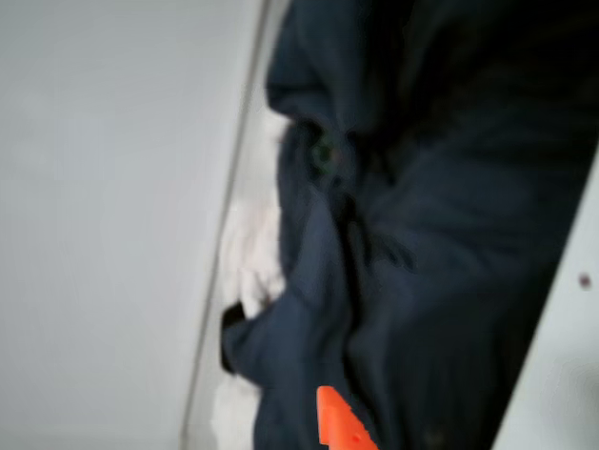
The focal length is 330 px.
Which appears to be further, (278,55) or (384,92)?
(278,55)

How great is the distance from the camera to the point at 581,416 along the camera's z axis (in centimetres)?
20.5

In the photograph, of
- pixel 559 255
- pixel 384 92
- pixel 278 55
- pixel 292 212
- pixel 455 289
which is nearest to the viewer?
pixel 559 255

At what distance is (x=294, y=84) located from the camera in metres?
0.635

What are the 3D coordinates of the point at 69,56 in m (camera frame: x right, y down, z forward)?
(-0.552, -0.403, 0.788)

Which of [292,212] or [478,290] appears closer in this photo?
[478,290]

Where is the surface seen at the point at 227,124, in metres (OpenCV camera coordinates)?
(-0.214, -0.297, 0.984)

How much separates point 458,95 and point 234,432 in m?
0.927

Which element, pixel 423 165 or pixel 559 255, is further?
pixel 423 165

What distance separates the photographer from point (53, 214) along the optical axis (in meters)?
0.863

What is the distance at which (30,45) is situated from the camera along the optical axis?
0.751 metres

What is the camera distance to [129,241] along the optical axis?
0.961 metres

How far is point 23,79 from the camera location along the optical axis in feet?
2.505

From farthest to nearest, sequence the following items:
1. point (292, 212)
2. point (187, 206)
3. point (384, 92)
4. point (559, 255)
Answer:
point (187, 206) > point (292, 212) > point (384, 92) > point (559, 255)

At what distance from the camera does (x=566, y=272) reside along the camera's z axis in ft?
0.770

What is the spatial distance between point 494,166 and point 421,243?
0.346ft

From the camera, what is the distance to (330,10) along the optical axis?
46.0 centimetres

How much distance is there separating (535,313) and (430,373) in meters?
0.132

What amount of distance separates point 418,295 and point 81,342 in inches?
39.97

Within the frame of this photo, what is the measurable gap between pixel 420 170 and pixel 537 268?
15.5 cm

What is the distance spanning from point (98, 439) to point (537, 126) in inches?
54.64

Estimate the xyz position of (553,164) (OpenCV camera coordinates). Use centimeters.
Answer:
(23.3, -5.5, 30.6)

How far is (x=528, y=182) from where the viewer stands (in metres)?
0.315
